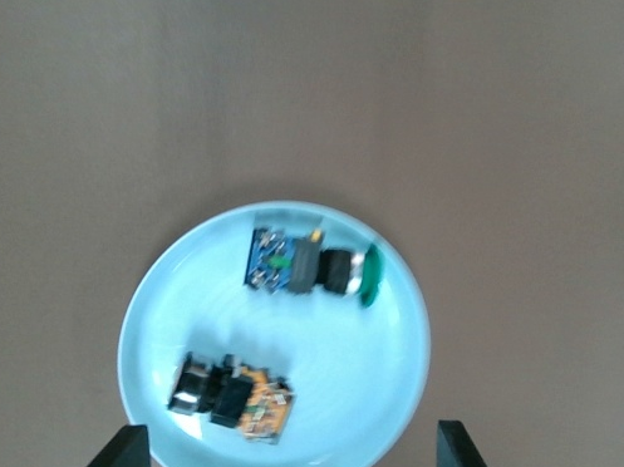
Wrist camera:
depth order the point at (x=599, y=220) vs the blue plate at (x=172, y=445) - farther: point at (x=599, y=220)
range the point at (x=599, y=220) to the blue plate at (x=172, y=445) (centimeters): 32
distance from camera to the point at (x=205, y=232) (centimeters): 28
the point at (x=258, y=111) distance from the point at (x=211, y=350) (centimeters): 15
the point at (x=391, y=88) camera depth (centimeters): 31
the point at (x=371, y=352) distance from lens (centimeters): 31
the point at (x=107, y=301) z distance from camera (centimeters): 29
the point at (x=391, y=88) ↔ the point at (x=205, y=232) distance (centimeters): 15
